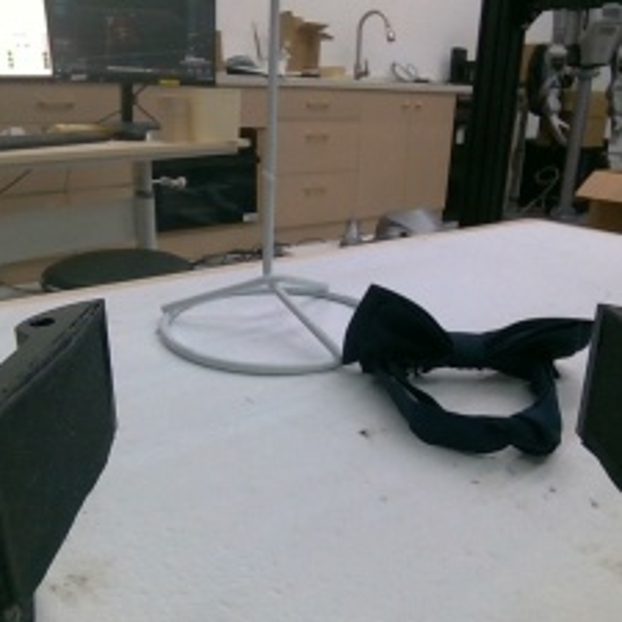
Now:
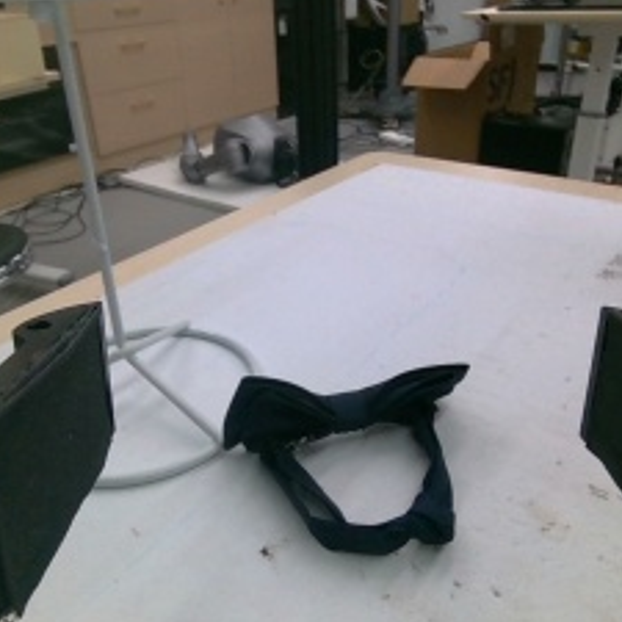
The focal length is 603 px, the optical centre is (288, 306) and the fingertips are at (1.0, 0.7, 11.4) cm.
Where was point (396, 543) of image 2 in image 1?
[494, 443]
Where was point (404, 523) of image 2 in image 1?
[505, 422]
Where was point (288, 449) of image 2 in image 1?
[403, 375]
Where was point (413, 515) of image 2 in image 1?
[514, 418]
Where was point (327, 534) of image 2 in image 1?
[424, 423]
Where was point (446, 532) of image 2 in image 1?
[548, 438]
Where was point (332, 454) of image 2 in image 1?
[445, 386]
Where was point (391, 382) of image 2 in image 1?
[508, 329]
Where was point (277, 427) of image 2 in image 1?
[394, 342]
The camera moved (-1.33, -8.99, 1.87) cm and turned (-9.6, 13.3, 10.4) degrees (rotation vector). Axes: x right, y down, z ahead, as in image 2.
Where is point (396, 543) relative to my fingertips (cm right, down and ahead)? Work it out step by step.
Same point in image 1: (494, 443)
Lens distortion: small
Without the rotation = (494, 443) rotated by (9.6, -13.3, -10.4) degrees = (356, 311)
Disparity in y = 311 - 543 = -232 px
Pixels from centre = 311 - 306 = 5 px
Depth = (focal length * move down - pixels from centre * move ahead) / disparity = (603 * (-8.99) - 5 * 1.87) / (-232) = (-5420.97 - 9.35) / (-232) = -5430.32 / (-232) = 23.4 cm
Right of the camera = (x - centre x) * depth / focal length = (396 - 288) * 23.4 / 603 = 4.2 cm
Down from the camera = (y - centre y) * depth / focal length = (543 - 306) * 23.4 / 603 = 9.2 cm
From the fingertips = (right, down, depth) - fingertips = (4.2, 9.2, 23.4) - (1.0, 0.7, 11.4) = (3.2, 8.5, 12.0) cm
Between the fingers? no
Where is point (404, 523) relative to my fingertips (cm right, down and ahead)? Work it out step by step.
Same point in image 1: (505, 422)
Lens distortion: small
Without the rotation = (505, 422) rotated by (9.6, -13.3, -10.4) degrees = (362, 290)
Disparity in y = 290 - 523 = -233 px
Pixels from centre = 290 - 306 = -16 px
Depth = (focal length * move down - pixels from centre * move ahead) / disparity = (603 * (-8.99) - (-16) * 1.87) / (-233) = (-5420.97 - (-29.92)) / (-233) = -5391.05 / (-233) = 23.1 cm
Right of the camera = (x - centre x) * depth / focal length = (404 - 288) * 23.1 / 603 = 4.4 cm
Down from the camera = (y - centre y) * depth / focal length = (523 - 306) * 23.1 / 603 = 8.3 cm
From the fingertips = (right, down, depth) - fingertips = (4.4, 8.3, 23.1) - (1.0, 0.7, 11.4) = (3.4, 7.6, 11.7) cm
Between the fingers? no
